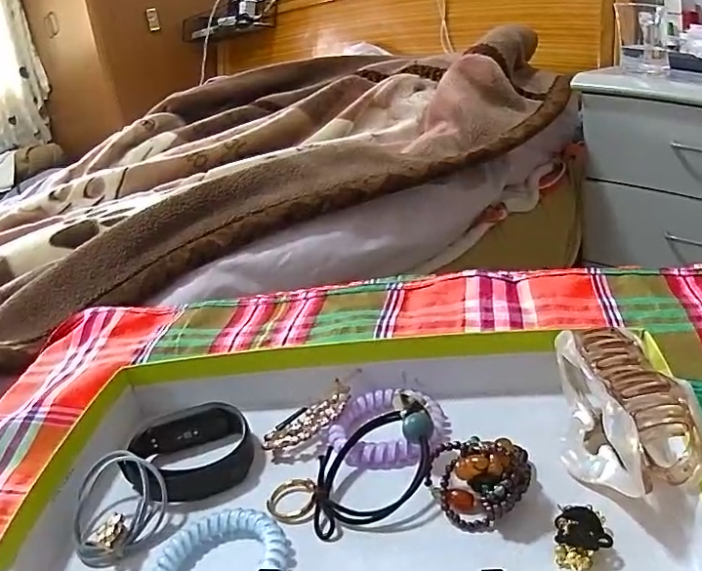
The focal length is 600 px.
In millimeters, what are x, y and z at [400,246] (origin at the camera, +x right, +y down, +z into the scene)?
(55, -45, 680)

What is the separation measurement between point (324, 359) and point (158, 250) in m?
0.36

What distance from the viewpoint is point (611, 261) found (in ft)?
2.94

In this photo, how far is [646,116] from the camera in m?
0.77

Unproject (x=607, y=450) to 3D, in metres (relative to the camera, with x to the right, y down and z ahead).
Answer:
(0.101, 0.061, 0.214)

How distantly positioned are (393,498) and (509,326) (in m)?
0.14

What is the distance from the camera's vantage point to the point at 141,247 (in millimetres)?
592

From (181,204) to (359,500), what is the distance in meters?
0.48

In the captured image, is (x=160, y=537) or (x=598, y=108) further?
(x=598, y=108)

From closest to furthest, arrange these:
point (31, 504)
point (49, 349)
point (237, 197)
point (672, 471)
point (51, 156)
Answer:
1. point (672, 471)
2. point (31, 504)
3. point (49, 349)
4. point (237, 197)
5. point (51, 156)

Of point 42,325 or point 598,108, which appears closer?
point 42,325

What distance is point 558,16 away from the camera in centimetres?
115.8

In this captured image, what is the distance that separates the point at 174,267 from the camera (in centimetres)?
57.8

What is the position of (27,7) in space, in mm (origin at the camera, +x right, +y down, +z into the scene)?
(-1328, -1265, 2089)

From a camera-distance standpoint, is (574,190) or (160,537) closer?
(160,537)

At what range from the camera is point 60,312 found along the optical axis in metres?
0.54

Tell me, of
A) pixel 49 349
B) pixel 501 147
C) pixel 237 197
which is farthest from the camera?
pixel 501 147

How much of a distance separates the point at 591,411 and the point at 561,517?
0.06 meters

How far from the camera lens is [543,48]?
1.21 m

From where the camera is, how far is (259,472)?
259 mm

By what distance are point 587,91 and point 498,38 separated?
0.692 ft

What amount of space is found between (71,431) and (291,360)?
0.12 m

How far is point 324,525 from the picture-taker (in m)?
0.22
